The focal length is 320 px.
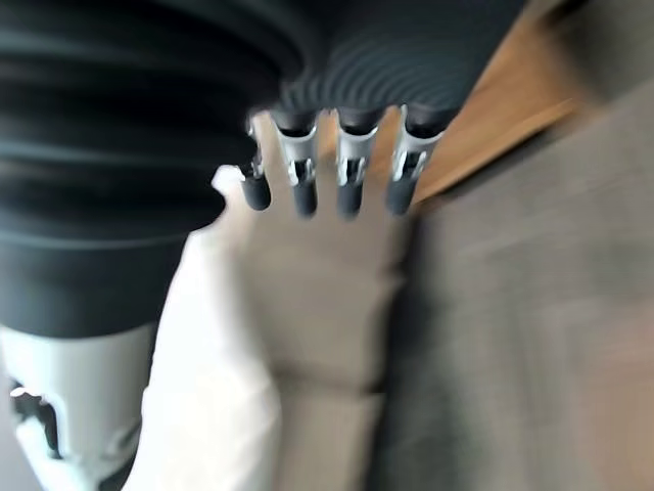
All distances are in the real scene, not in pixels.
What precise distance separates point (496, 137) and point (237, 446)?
2.442 ft

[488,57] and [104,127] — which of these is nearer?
[104,127]

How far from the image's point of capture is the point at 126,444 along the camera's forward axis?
0.08 m

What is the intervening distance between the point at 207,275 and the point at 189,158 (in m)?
0.49

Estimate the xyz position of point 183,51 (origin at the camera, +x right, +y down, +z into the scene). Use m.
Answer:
(-0.017, -0.028, 0.044)

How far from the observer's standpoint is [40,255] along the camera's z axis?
0.05 metres

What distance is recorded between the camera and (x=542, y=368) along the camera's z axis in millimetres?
536

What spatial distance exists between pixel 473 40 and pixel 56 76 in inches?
2.59

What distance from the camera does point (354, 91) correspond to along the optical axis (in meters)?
0.07

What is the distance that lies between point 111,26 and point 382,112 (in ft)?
0.29

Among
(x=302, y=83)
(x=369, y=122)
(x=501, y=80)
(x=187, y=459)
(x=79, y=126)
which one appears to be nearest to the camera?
(x=79, y=126)

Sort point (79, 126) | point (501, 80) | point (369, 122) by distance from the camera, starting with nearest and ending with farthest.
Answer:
point (79, 126) < point (369, 122) < point (501, 80)

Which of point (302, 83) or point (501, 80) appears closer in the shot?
point (302, 83)

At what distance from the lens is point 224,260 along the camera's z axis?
0.55 metres

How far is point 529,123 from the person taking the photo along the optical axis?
2.115 ft

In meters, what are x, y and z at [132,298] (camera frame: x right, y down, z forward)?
(-0.033, 0.007, 0.059)

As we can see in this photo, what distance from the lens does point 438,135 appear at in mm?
105

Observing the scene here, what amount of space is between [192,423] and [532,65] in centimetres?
75.5

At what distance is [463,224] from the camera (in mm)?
784

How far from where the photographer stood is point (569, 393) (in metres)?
0.49

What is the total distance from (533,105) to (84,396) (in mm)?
780

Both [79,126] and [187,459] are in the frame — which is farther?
[187,459]

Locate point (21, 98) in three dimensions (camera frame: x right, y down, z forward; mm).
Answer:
(-36, -20, 40)
